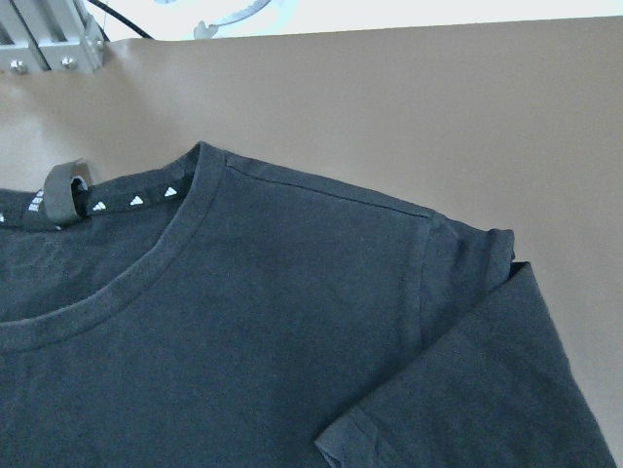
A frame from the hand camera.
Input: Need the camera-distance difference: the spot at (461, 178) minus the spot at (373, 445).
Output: ~8.4 cm
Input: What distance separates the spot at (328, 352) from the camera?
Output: ~23.1 cm
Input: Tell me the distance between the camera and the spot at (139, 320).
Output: ~23.1 cm
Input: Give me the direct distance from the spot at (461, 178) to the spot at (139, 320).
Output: ~21.1 cm
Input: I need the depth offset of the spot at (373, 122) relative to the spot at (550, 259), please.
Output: ~5.0 cm
